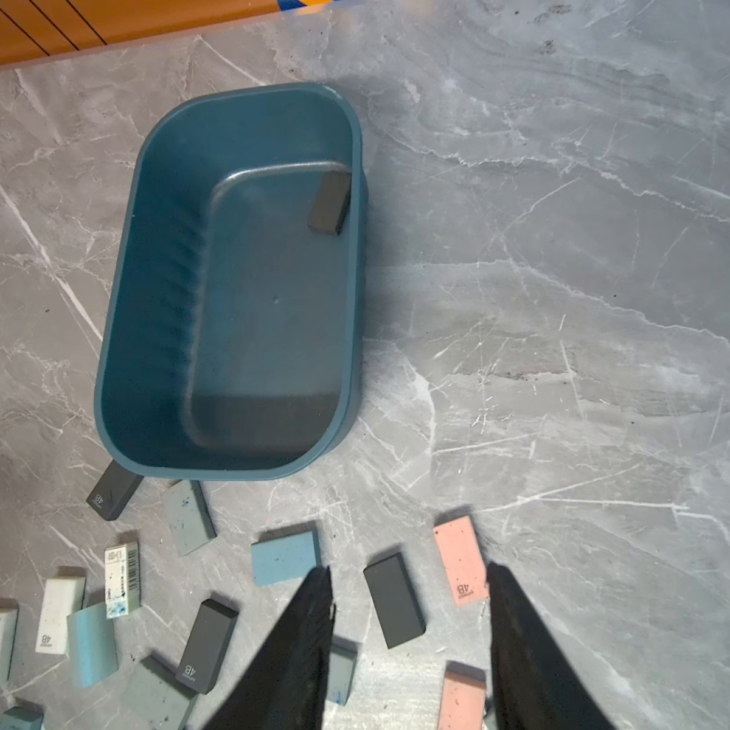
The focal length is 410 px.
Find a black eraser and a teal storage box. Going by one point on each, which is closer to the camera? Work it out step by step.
Black eraser: at (394, 606), depth: about 25.4 cm
Teal storage box: at (134, 355), depth: about 27.9 cm
Depths: 25.4 < 27.9
Closer to the camera: black eraser
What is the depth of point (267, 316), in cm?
31.6
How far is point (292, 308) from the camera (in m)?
0.313
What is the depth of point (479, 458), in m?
0.273
